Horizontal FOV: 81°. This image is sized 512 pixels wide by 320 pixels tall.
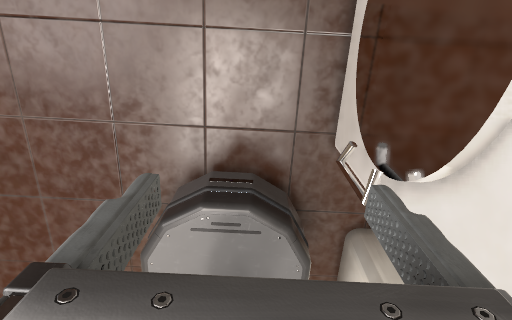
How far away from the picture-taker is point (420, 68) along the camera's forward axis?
445 mm

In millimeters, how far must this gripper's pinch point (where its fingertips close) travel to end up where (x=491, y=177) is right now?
307

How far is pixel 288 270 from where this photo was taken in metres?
0.89

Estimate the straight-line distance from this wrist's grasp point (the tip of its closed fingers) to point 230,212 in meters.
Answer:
0.67

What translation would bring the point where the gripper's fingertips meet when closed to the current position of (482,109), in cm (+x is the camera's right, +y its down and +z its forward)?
(23.6, -7.3, 15.6)

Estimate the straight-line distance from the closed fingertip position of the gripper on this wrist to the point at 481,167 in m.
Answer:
0.32

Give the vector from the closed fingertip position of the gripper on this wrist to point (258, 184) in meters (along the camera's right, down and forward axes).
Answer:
(0.004, 0.059, 0.800)

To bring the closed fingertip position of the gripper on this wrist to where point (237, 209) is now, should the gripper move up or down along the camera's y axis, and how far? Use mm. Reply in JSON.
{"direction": "down", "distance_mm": 115}

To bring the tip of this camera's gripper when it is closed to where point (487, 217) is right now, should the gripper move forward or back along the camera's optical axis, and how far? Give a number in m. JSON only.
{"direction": "forward", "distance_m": 0.173}

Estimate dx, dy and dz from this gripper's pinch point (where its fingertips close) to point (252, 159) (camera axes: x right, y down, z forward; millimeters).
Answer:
(-16, -21, 874)

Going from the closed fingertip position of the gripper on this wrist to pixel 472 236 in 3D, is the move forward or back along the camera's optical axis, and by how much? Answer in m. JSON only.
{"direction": "forward", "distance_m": 0.194}

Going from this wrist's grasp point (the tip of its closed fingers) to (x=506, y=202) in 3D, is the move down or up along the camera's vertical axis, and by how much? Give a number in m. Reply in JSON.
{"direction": "down", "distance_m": 0.025}

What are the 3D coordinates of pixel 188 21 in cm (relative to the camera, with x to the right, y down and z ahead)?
(-19.7, -40.5, 88.0)

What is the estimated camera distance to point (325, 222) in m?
1.13

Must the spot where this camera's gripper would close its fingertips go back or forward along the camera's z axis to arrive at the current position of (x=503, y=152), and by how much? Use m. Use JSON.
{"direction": "forward", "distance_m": 0.156}

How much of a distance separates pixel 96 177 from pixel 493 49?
1124 mm

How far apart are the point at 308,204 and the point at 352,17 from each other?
0.62 metres

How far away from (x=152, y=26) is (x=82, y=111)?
36.4cm

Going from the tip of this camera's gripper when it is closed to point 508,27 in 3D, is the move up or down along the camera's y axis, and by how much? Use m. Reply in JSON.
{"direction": "up", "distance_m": 0.147}

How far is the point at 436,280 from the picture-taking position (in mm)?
100
